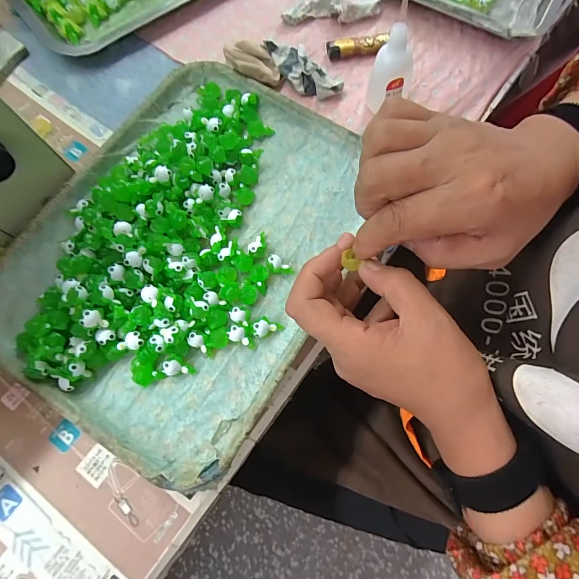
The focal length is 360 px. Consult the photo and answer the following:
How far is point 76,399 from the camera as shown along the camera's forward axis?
11.77 inches

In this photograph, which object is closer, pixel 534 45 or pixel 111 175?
pixel 111 175

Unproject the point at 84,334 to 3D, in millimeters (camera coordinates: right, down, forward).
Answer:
(-162, 36, 295)

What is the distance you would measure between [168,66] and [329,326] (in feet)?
1.196

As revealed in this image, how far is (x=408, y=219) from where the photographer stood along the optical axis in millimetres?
193

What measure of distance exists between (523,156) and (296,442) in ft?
1.274

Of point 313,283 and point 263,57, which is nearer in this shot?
point 313,283

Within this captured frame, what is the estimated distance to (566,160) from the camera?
7.96 inches

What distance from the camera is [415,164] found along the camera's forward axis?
0.611ft

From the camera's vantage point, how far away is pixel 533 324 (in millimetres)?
248

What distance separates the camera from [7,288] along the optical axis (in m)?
0.325

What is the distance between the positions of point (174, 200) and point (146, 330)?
0.390ft

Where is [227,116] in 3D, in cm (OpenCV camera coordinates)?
(-6.0, -17.2, 36.1)

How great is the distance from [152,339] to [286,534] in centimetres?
88.9

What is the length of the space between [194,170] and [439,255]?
9.04 inches

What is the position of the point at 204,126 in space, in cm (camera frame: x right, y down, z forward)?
(-8.2, -16.1, 35.8)

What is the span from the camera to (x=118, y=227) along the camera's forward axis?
1.039 feet

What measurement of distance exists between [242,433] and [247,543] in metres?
0.861

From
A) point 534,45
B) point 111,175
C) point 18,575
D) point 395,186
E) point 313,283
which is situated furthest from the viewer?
point 534,45

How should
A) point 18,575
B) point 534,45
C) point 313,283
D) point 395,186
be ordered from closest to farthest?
point 395,186, point 313,283, point 18,575, point 534,45

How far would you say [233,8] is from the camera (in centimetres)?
41.3

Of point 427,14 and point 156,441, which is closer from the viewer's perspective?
point 156,441

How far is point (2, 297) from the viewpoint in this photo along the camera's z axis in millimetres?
323
